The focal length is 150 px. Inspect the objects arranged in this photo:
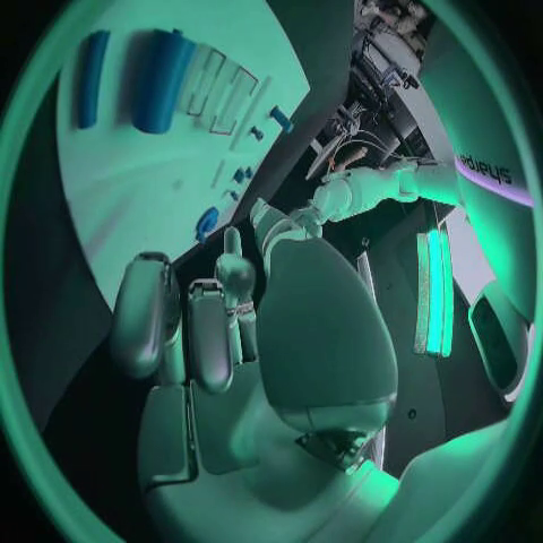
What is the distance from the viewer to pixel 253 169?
1.131 feet

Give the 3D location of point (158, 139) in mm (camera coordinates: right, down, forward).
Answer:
(-105, -103, 104)

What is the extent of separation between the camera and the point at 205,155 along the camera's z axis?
0.179 meters

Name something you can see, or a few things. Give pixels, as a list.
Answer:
- cylinder (163, 83)

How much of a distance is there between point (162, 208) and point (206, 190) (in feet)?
0.298

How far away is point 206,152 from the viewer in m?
0.176

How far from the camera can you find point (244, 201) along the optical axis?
1.614ft

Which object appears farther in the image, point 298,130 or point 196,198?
point 298,130

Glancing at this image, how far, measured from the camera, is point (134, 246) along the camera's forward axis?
165mm

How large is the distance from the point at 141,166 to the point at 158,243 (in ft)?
0.439

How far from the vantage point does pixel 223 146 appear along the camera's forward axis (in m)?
0.194

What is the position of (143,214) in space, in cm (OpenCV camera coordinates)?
(-15.5, -5.8, 14.9)

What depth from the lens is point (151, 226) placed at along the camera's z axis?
17.7 cm

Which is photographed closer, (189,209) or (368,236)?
(189,209)

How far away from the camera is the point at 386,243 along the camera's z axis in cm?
245.9

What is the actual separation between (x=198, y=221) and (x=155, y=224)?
0.120 metres

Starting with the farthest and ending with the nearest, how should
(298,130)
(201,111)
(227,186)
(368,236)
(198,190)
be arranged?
(368,236)
(298,130)
(227,186)
(198,190)
(201,111)

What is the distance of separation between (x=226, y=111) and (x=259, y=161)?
0.743 ft
